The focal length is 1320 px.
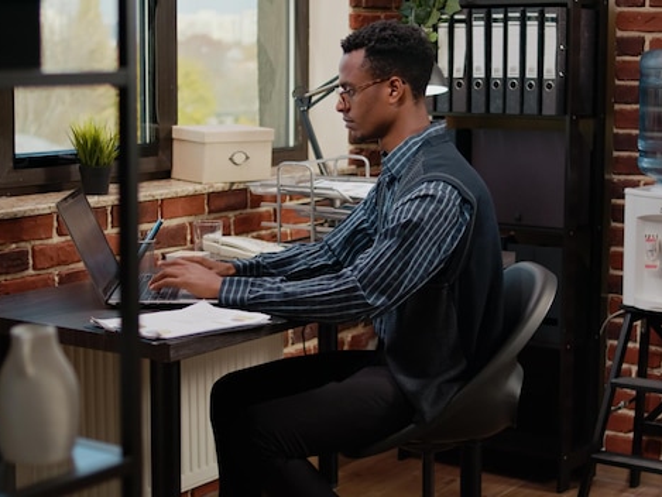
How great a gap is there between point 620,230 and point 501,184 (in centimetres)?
41

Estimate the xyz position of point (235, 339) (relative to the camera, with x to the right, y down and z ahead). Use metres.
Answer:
(-0.20, 0.19, 2.70)

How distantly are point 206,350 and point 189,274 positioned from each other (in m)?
0.30

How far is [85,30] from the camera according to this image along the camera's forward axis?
3.61m

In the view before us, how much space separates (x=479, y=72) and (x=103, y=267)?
62.6 inches

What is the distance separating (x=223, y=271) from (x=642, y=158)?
5.22ft

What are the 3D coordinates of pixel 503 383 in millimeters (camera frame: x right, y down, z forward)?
(367, 287, 2800)

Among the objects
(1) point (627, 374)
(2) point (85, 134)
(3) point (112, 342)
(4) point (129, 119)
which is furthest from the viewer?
(1) point (627, 374)

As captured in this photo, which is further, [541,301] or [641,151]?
[641,151]

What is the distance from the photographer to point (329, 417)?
2.72m

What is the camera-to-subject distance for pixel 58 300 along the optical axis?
3.05 metres

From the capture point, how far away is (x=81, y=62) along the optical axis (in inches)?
140

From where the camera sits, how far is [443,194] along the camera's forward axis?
107 inches

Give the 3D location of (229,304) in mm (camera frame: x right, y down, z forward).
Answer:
(-221, 121, 2859)

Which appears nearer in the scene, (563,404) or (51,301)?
(51,301)

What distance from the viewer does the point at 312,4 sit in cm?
446

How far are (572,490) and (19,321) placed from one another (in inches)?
77.7

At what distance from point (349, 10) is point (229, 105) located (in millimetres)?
542

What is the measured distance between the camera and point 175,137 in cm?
395

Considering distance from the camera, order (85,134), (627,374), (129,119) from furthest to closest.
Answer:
(627,374)
(85,134)
(129,119)

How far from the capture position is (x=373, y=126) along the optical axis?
3.00 meters

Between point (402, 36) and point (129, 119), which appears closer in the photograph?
point (129, 119)

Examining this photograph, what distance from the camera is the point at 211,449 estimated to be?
3.73 metres
